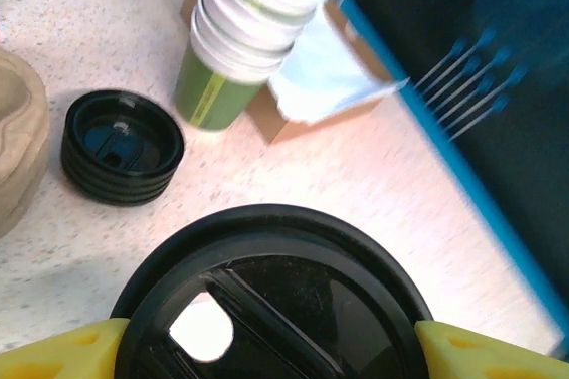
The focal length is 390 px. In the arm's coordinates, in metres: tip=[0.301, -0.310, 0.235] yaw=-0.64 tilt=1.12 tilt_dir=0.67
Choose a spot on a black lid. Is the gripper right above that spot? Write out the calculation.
Black lid: pixel (271, 300)
Where the gripper would land: (272, 342)
Gap right in the picture ~ -0.004 m
Gap up in the picture ~ 0.007 m
Picture right, in the arm's axes = (cos(yaw), sin(yaw)) = (cos(-0.64), sin(-0.64)) = (0.802, -0.597)
Picture up, in the arm's axes = (-sin(yaw), cos(yaw)) = (0.597, 0.802)
Move = gap right * picture right + gap up * picture up = -0.004 * (0.802, -0.597) + 0.007 * (0.597, 0.802) = (0.001, 0.008) m
Goal = tip + move = (0.301, -0.310) + (0.001, 0.008) = (0.302, -0.302) m
Length of the move = sqrt(0.001**2 + 0.008**2) = 0.008 m
Lined up (within 0.02 m)? 0.008 < 0.02, so yes
